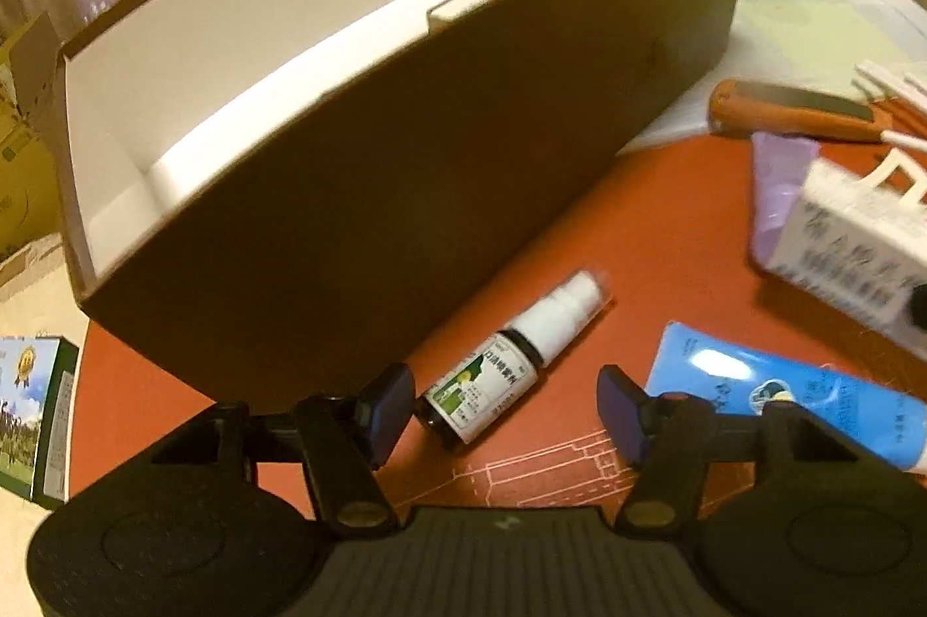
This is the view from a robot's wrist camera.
(1) Suppose you trimmed away the left half of the picture. Would most of the brown box at <294, 176> remain?
Solution: no
(2) For a grab at the centre of this view, which way would the grab be too far relative to the brown box at <294, 176>, right or left?
Solution: right
